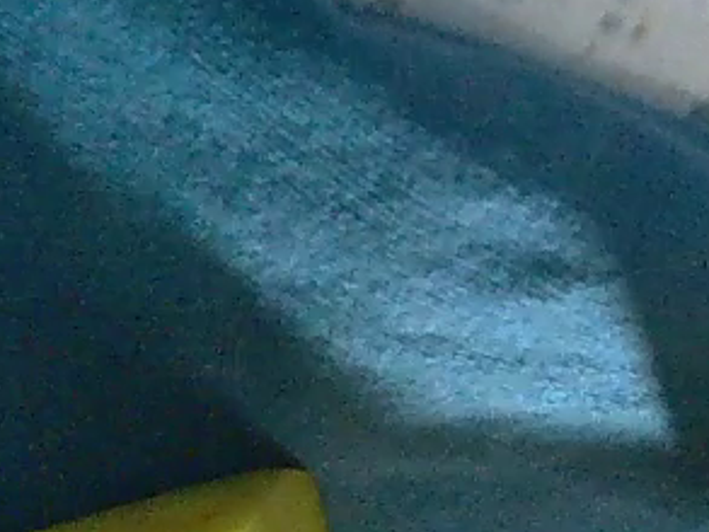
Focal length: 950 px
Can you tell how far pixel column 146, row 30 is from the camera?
about 67 mm
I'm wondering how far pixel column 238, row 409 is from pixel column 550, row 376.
about 27 mm
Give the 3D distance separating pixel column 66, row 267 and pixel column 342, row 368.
about 23 mm
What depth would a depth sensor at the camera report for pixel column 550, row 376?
about 84 mm
